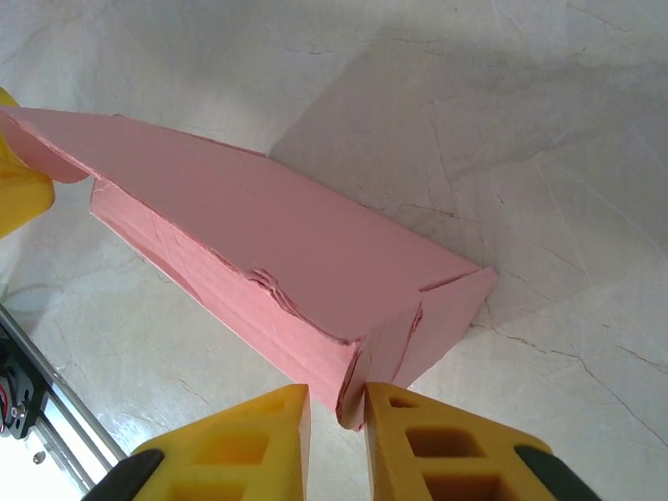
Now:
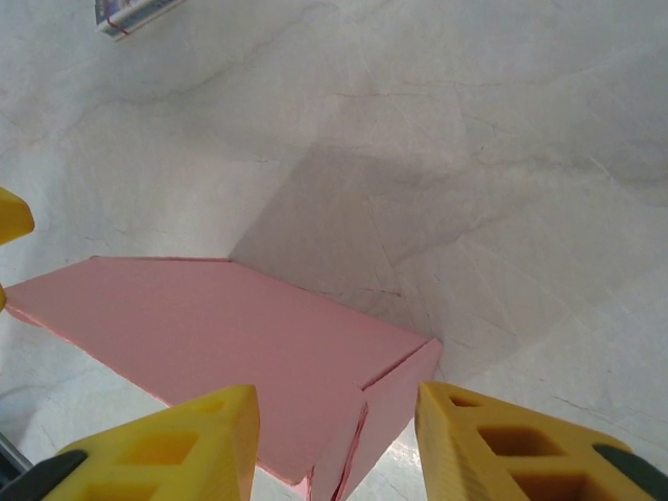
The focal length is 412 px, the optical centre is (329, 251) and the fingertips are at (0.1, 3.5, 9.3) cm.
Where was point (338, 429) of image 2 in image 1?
[394, 309]
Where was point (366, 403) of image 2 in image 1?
[421, 303]
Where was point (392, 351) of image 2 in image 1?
[444, 269]
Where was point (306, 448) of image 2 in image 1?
[358, 317]
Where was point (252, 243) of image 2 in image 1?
[291, 145]
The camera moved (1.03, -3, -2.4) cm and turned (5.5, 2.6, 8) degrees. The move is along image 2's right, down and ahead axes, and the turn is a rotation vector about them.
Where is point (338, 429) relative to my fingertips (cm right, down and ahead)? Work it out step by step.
In image 1: (394, 309)
Lens distortion: small
With the camera's turn undone = (394, 309) rotated by (-5.5, -2.6, -8) degrees = (386, 341)
Parallax in y = 341 − 429 = -88 px
Pixels from centre = 341 − 251 = 90 px
Depth = (focal length × move down − pixels from centre × move ahead) / parallax = (412 × (-3) − 90 × (-2.4)) / (-88) = (-1236 − (-216)) / (-88) = -1020 / (-88) = 11.6 cm
Right of the camera = (x − centre x) × depth / focal length = (338 − 329) × 11.6 / 412 = 0.3 cm
Down from the camera = (y − centre y) × depth / focal length = (429 − 251) × 11.6 / 412 = 5.0 cm
Offset = (right, down, depth) − fingertips = (0.3, 5.0, 11.6) − (0.1, 3.5, 9.3) = (0.2, 1.5, 2.3) cm
Is that point where the fingertips would close? no
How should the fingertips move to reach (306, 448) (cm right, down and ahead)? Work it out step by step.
In image 1: (358, 317)
Lens distortion: small
With the camera's turn undone = (358, 317) rotated by (-5.5, -2.6, -8) degrees = (352, 354)
Parallax in y = 354 − 448 = -94 px
Pixels from centre = 354 − 251 = 103 px
Depth = (focal length × move down − pixels from centre × move ahead) / parallax = (412 × (-3) − 103 × (-2.4)) / (-94) = (-1236 − (-247.2)) / (-94) = -988.8 / (-94) = 10.5 cm
Right of the camera = (x − centre x) × depth / focal length = (306 − 329) × 10.5 / 412 = -0.6 cm
Down from the camera = (y − centre y) × depth / focal length = (448 − 251) × 10.5 / 412 = 5.0 cm
Offset = (right, down, depth) − fingertips = (-0.6, 5.0, 10.5) − (0.1, 3.5, 9.3) = (-0.7, 1.5, 1.2) cm
Is that point where the fingertips would close? no
